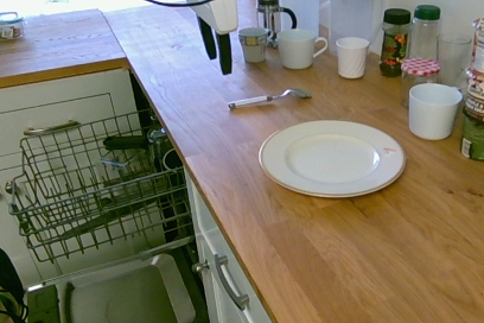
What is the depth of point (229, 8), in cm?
77.2
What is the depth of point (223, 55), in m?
0.857
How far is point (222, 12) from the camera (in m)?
0.769
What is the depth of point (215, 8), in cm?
76.2
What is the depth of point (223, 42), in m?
0.839
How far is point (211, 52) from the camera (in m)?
0.942
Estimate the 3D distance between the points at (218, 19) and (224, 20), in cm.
1.0
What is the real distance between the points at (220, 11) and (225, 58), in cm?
11.3
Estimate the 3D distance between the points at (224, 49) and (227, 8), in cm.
9.4
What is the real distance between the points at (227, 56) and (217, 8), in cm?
11.3
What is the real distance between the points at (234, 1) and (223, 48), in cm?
10.1
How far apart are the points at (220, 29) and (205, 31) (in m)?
0.144
